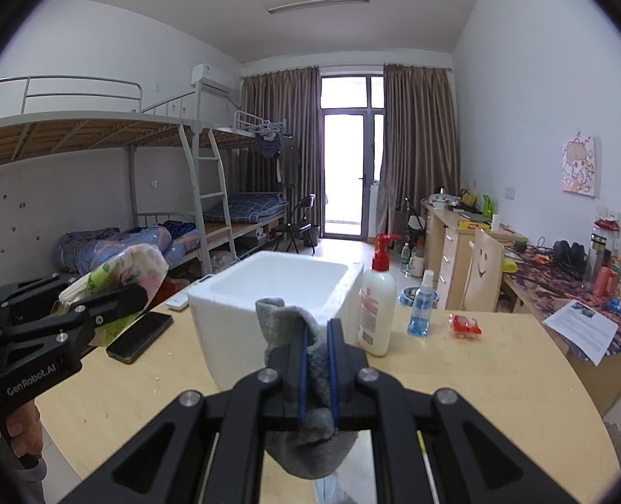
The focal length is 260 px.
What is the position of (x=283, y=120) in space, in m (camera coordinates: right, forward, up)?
(-0.413, 3.465, 1.962)

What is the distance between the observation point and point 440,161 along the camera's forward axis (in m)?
3.060

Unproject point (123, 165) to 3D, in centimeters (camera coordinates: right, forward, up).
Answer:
(-187.6, 195.3, 87.9)

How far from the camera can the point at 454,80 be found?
2.648 m

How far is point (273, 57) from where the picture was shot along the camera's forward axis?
3273 millimetres

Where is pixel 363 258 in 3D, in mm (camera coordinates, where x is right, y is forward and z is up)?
(654, 3123, -76)

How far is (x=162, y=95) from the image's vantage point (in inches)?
86.74

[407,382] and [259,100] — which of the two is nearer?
[407,382]

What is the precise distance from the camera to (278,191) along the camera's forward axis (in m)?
3.844

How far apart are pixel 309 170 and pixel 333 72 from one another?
5.413ft

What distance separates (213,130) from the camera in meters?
1.962

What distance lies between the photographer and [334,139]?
11.762ft

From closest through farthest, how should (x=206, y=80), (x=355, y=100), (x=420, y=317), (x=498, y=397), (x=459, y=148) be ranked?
(x=498, y=397) → (x=420, y=317) → (x=206, y=80) → (x=459, y=148) → (x=355, y=100)

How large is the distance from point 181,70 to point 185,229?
7.488 feet

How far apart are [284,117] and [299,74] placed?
0.753 metres

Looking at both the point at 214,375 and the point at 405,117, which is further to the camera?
the point at 405,117

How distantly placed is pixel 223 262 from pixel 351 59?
3.369 metres

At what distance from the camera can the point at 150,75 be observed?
193.4 centimetres

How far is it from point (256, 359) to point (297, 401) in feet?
0.657

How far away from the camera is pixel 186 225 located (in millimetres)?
1899

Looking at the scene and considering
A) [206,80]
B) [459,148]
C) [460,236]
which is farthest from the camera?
[459,148]

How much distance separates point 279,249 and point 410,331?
2.987 m

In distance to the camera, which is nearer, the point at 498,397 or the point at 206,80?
the point at 498,397
